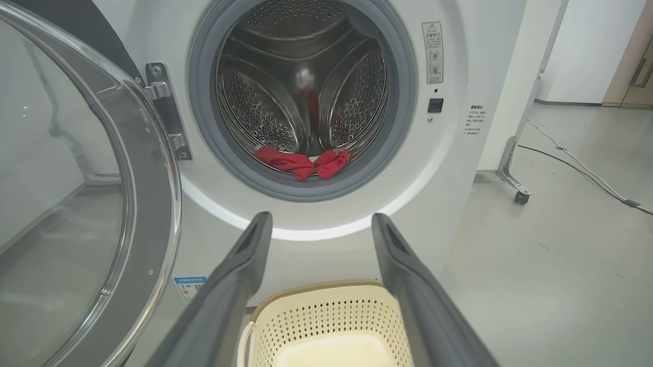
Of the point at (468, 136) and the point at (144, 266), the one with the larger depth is the point at (468, 136).
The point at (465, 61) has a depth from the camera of 333 millimetres.
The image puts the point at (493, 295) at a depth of 597 millimetres.
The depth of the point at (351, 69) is 610 millimetres.
